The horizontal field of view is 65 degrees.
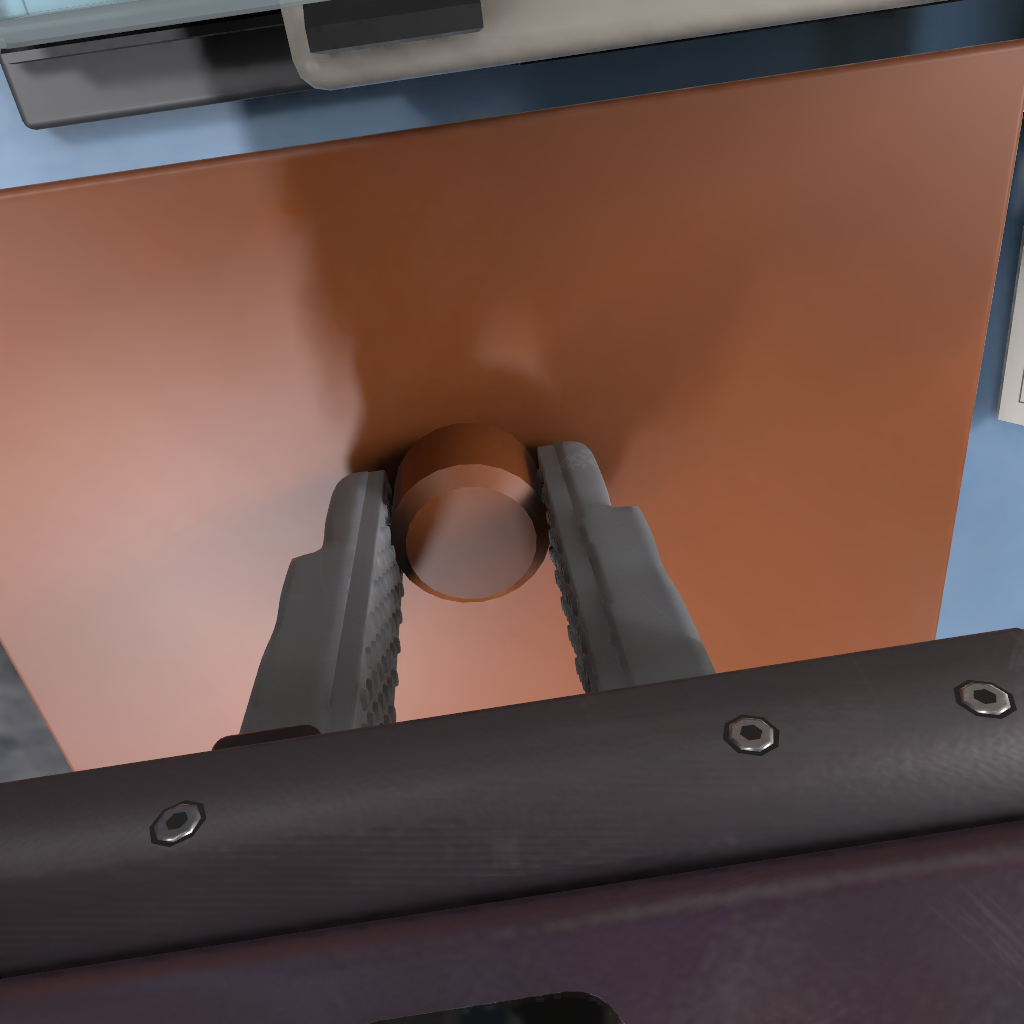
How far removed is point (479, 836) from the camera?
0.07 meters

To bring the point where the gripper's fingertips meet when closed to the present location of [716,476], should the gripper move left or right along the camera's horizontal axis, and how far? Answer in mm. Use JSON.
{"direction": "right", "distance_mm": 52}

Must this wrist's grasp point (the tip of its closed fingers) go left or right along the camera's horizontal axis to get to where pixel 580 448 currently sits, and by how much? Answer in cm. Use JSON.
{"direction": "right", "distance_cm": 2.2}

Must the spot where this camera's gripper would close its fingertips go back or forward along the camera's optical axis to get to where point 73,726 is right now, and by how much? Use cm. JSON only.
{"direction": "forward", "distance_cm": 2.5}

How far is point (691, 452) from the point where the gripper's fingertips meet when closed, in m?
0.05

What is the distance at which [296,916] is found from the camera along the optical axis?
0.06 m

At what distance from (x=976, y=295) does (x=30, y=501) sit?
0.19 m

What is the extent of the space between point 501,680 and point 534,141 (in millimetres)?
117

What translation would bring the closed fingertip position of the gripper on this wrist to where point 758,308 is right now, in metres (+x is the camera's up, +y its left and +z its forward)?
(0.036, -0.056, -0.011)

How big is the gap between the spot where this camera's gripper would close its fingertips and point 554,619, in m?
0.04

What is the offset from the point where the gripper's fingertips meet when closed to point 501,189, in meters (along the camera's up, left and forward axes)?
(0.053, -0.007, -0.025)

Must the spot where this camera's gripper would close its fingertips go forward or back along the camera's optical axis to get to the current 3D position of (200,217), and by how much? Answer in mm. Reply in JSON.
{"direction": "back", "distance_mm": 27}

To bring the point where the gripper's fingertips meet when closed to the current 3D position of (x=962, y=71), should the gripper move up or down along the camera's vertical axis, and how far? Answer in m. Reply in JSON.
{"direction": "up", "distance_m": 0.072}

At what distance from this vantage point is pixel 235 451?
158mm

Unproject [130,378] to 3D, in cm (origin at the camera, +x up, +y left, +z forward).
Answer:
(2.5, 7.1, 14.9)

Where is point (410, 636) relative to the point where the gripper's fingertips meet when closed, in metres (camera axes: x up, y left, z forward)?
(-0.031, 0.014, 0.020)

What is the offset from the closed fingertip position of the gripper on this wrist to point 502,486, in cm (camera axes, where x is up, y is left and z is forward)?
(0.2, -0.7, -2.1)

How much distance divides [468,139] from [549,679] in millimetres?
119

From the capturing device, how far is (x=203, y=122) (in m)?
0.26

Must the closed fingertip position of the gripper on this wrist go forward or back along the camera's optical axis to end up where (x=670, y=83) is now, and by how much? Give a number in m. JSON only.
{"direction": "forward", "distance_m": 0.106}
